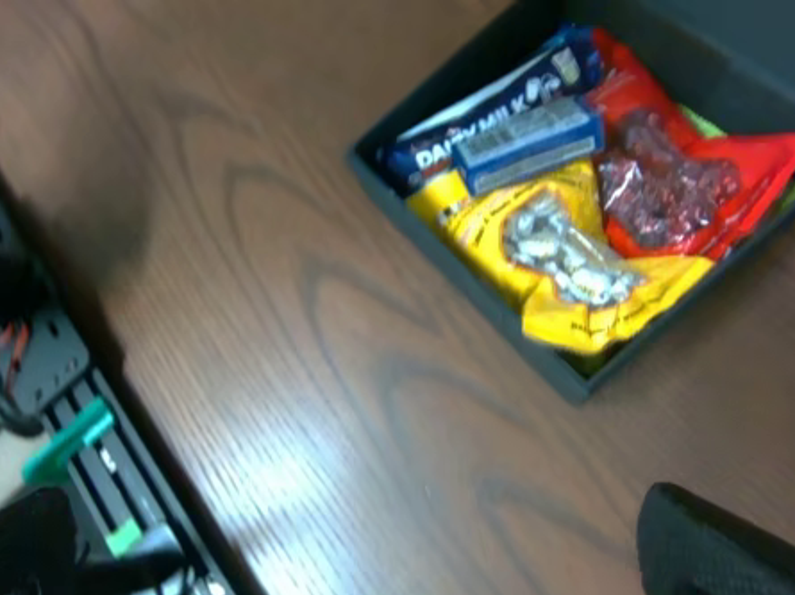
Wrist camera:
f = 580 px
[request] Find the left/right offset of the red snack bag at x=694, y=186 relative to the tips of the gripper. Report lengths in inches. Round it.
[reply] right 7
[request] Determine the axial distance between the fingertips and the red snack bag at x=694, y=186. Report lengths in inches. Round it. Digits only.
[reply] 9
